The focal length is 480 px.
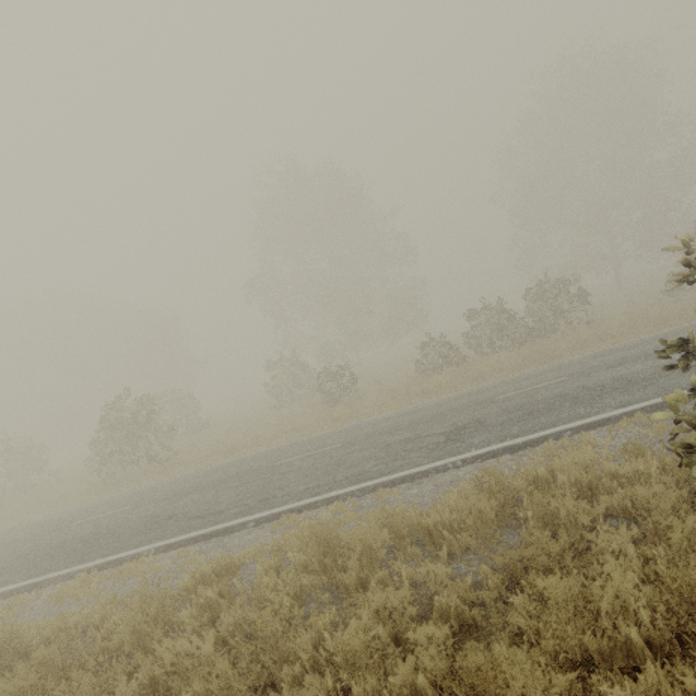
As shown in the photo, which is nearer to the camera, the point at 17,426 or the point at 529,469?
the point at 529,469

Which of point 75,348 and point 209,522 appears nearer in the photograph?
point 209,522

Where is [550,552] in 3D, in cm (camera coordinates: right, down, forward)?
(192, 198, 465)

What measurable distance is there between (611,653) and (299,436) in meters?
14.2

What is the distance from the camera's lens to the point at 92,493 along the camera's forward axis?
58.6ft

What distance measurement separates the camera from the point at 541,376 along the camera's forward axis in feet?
45.3

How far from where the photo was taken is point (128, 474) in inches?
756

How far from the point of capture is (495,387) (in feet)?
47.3

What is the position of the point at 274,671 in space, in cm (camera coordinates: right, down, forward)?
(-68, 296, 411)

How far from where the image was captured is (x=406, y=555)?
19.1 ft

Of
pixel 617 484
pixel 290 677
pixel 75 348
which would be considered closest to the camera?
pixel 290 677

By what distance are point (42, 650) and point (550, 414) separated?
29.6ft

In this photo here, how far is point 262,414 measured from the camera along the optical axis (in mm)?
29274

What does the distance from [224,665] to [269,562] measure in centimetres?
195

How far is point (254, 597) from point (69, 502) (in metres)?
15.6

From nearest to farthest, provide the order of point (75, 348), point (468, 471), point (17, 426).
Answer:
point (468, 471) < point (75, 348) < point (17, 426)

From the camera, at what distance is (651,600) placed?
3801 mm

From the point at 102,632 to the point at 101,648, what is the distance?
0.20 metres

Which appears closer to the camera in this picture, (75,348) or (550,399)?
(550,399)

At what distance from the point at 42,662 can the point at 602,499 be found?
21.0ft

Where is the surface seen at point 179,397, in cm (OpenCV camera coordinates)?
(-1026, 308, 2810)
